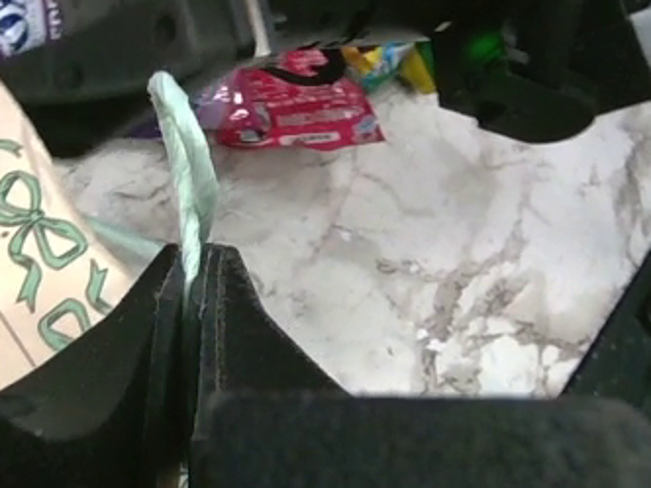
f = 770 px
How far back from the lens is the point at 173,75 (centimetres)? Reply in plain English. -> The point at 173,75 lies at roughly 17.0 centimetres from the camera.
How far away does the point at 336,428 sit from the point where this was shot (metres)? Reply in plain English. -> The point at 336,428 lies at roughly 0.034 metres from the camera.
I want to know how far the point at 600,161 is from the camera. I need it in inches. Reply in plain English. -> In camera coordinates, the point at 600,161 has a depth of 22.3 inches.
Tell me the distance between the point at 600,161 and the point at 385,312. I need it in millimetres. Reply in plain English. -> Measured in 3D, the distance from the point at 600,161 to the point at 385,312 is 234 millimetres.
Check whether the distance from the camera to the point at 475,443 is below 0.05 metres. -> Yes
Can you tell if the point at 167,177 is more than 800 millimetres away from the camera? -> No
